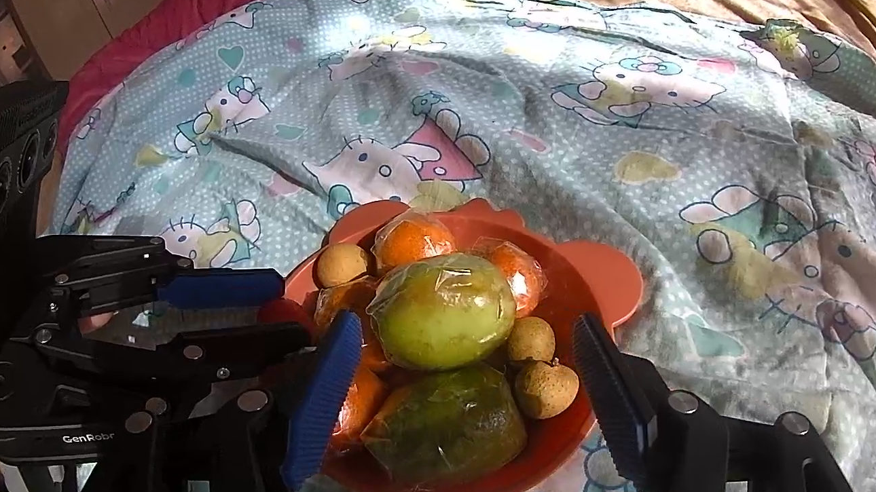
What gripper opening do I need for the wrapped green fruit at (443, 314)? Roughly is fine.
0.05 m wide.
